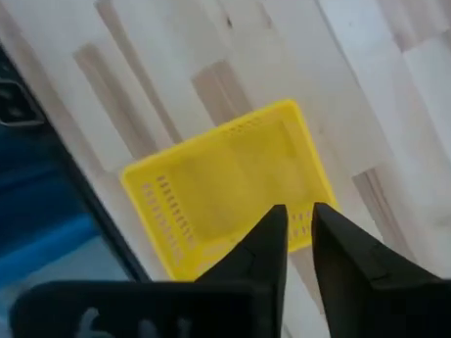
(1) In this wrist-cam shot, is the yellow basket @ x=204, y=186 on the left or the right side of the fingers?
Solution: left
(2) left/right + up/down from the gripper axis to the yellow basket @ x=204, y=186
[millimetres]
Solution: left by 75 and down by 75
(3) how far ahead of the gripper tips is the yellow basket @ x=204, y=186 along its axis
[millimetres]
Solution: 191
